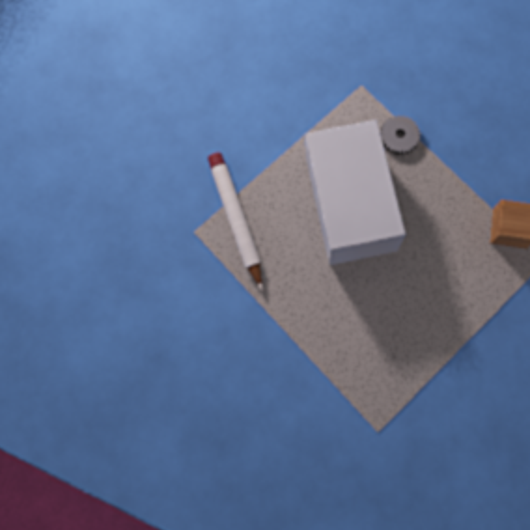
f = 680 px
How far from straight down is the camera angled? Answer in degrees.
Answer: 12°
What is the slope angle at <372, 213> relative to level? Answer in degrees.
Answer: 0°
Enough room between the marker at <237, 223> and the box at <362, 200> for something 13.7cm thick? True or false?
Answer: False
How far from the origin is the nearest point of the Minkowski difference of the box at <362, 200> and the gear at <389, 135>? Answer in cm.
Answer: 1.0cm
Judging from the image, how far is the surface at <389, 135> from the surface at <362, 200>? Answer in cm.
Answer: 11.1cm
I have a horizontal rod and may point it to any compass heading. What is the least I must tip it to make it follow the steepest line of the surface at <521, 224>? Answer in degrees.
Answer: 0°
